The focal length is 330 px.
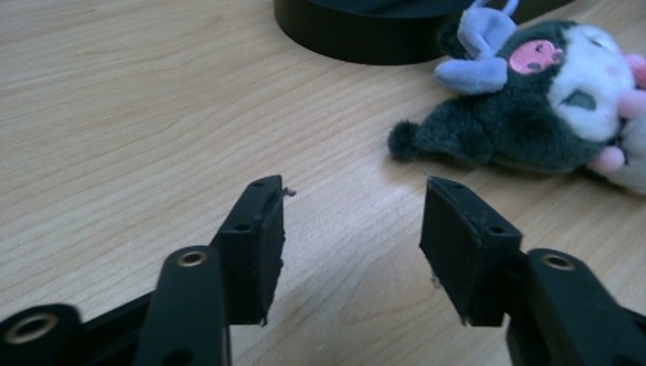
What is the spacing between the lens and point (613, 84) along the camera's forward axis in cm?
13.0

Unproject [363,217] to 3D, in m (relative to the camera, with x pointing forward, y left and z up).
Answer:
(0.141, -0.018, -0.015)

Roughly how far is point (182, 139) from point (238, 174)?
3.9cm

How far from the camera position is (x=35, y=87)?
0.189 meters

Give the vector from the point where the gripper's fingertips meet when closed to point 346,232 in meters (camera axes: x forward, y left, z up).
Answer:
(0.024, 0.000, -0.014)

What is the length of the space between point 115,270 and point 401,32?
0.187 meters

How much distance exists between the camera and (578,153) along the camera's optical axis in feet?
0.428

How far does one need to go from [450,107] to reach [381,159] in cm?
3.9

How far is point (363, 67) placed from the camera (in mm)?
206

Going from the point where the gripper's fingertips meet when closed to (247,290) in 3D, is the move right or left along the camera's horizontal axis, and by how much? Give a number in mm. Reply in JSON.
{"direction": "left", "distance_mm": 27}

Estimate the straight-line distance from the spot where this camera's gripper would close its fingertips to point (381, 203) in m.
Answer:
0.036

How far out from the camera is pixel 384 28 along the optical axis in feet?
0.627

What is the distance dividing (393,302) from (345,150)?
76 mm

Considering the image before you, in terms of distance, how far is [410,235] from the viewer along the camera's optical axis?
136 mm

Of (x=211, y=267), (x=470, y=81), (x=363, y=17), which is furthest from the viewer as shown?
(x=363, y=17)

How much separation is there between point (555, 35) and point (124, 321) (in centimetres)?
17.7

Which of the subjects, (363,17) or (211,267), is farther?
(363,17)

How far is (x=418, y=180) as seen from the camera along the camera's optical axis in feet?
0.502

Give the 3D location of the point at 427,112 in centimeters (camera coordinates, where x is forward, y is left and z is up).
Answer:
(18.2, -5.9, 3.9)

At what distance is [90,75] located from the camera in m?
0.196

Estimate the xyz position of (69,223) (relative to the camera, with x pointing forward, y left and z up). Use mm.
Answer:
(136, 105, -17)

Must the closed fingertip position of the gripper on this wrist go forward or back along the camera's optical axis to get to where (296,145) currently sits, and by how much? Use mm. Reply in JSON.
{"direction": "forward", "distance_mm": 52}

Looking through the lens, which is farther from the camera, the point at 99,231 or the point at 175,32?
the point at 175,32

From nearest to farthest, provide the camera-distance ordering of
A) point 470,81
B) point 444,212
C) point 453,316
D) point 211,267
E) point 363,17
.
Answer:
point 211,267 < point 444,212 < point 453,316 < point 470,81 < point 363,17

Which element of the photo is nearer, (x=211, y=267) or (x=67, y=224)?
(x=211, y=267)

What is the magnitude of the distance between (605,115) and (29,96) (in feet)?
0.926

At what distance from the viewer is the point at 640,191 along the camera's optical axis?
0.144 m
